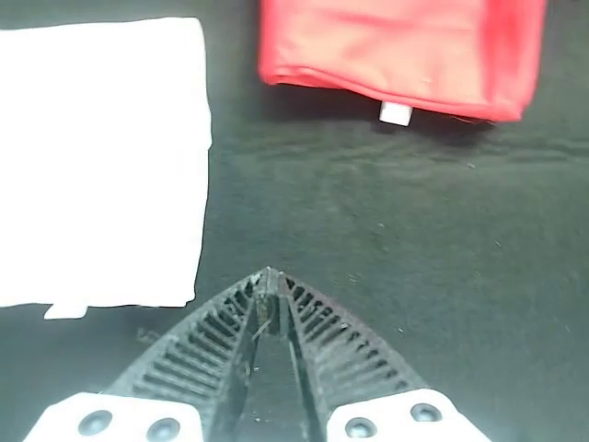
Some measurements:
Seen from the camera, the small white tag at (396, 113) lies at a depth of 25.6 cm.
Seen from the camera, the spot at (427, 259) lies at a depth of 25.3 cm.
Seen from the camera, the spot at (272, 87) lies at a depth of 25.6 cm.
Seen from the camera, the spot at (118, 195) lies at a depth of 23.7 cm.
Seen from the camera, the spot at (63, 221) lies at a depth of 23.2 cm.
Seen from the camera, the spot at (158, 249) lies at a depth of 23.5 cm.
